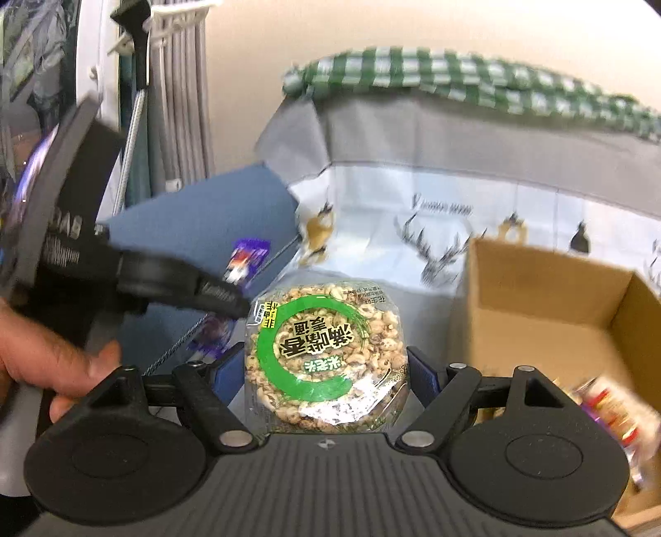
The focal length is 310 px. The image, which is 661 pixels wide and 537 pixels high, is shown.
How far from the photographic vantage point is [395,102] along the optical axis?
0.552 meters

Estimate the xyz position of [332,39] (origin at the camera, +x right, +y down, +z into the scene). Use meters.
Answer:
(0.014, -0.655, 0.663)

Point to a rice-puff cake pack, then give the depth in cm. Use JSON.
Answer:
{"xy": [326, 355], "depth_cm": 11.9}

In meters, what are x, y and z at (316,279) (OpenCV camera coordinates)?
(-0.018, 0.003, 0.508)

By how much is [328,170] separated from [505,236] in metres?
0.380

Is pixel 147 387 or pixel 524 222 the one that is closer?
pixel 147 387

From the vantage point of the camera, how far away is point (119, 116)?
2.130 feet

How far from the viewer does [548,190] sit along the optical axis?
1.624ft

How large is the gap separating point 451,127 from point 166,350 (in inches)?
24.45

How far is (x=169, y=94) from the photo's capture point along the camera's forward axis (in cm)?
70.6

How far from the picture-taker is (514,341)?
1.093 ft

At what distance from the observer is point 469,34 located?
53.8 centimetres

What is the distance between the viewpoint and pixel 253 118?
0.848m

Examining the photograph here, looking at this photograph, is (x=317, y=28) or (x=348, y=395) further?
(x=317, y=28)

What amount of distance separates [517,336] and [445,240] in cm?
29.0

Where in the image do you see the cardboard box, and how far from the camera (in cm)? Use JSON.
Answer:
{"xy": [550, 297], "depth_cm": 34.6}

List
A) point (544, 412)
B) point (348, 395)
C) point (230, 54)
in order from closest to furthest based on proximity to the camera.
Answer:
point (544, 412) → point (348, 395) → point (230, 54)

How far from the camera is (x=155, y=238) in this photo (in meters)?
0.307

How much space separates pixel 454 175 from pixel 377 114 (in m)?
0.201
